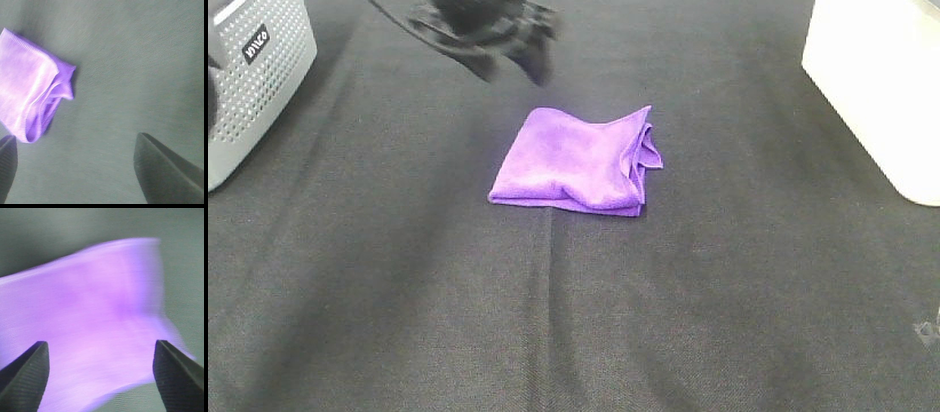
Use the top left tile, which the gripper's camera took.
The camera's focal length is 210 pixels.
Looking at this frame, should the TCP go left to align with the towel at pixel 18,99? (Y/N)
Y.
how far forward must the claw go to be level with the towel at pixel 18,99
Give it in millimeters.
249
